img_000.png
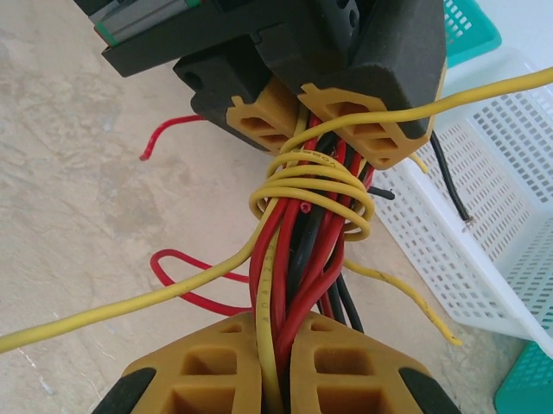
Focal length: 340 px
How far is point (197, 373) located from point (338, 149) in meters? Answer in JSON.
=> {"answer_m": 0.069}
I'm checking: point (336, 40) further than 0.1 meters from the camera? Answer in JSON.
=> {"answer": false}
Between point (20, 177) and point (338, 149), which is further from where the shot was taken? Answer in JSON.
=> {"answer": "point (20, 177)"}
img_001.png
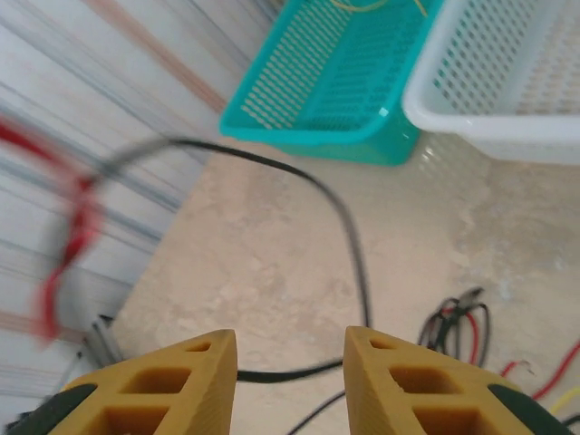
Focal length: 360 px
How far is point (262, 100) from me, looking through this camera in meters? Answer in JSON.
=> {"answer_m": 0.497}
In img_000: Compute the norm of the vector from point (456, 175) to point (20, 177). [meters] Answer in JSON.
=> {"answer_m": 0.485}
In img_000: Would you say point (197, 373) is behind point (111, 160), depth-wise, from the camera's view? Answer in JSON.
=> {"answer": false}
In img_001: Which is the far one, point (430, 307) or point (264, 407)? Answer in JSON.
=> {"answer": "point (264, 407)"}
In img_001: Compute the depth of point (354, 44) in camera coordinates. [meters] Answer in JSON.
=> {"answer_m": 0.537}
